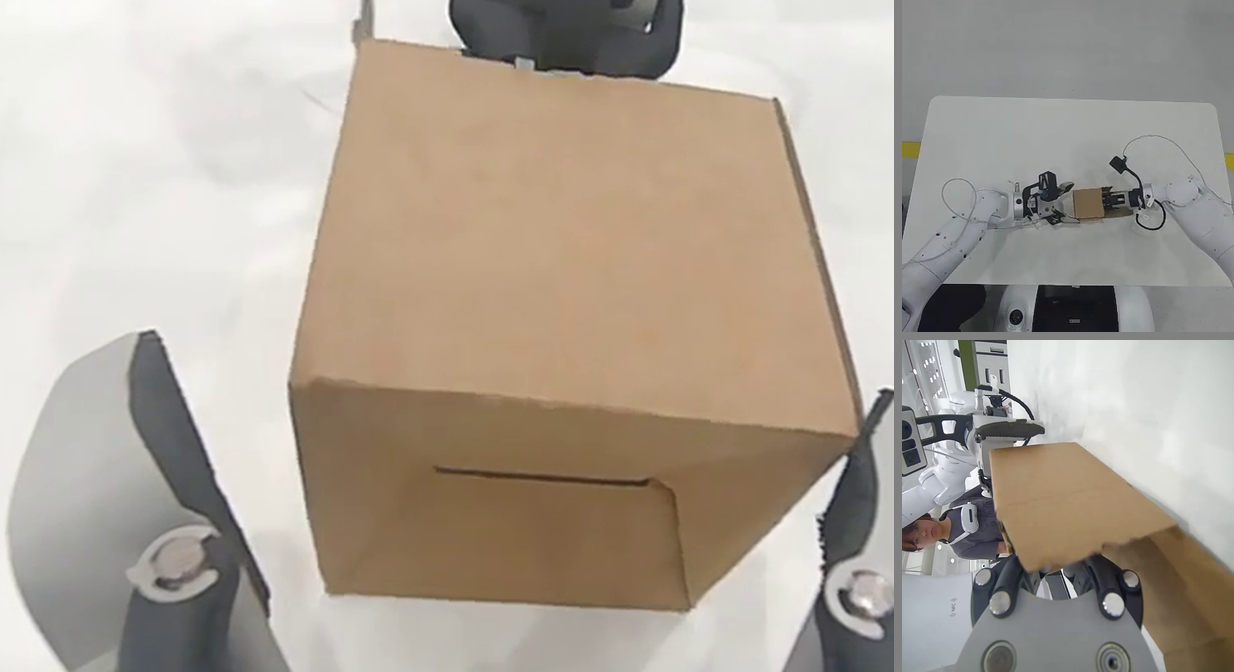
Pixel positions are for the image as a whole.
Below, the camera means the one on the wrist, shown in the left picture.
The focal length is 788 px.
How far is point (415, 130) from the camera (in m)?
0.13
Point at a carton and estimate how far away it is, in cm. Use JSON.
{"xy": [564, 277], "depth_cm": 11.5}
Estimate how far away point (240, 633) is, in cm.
8.1
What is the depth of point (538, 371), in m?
0.11
